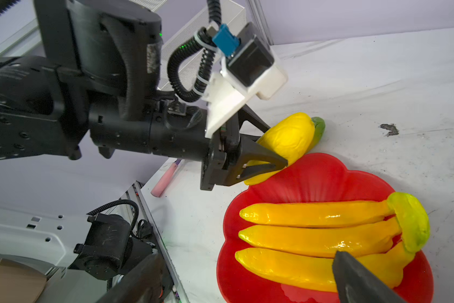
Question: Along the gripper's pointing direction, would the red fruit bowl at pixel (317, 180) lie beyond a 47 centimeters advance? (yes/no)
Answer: no

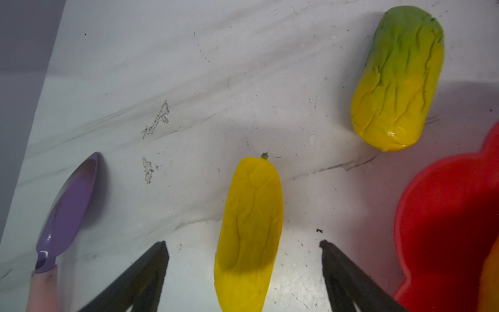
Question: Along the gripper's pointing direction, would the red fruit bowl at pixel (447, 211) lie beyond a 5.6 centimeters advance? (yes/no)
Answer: no

